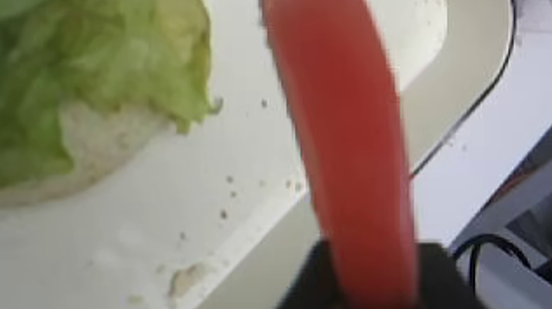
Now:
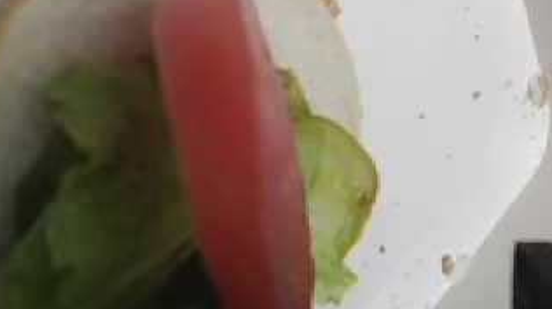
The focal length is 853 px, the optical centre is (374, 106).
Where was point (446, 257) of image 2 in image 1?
hidden
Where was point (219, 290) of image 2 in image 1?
on the gripper
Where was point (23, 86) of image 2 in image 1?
out of view
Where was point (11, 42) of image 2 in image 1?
out of view
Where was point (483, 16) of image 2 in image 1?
out of view
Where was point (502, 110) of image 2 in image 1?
out of view
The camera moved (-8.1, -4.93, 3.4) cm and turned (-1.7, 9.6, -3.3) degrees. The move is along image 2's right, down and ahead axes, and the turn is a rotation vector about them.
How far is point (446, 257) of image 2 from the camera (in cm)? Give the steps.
Match in image 1: hidden, so can't triangulate
Depth ≈ 25.1 cm
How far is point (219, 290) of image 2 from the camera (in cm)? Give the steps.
Match in image 1: it moves with the camera, so can't triangulate
Depth ≈ 10.1 cm
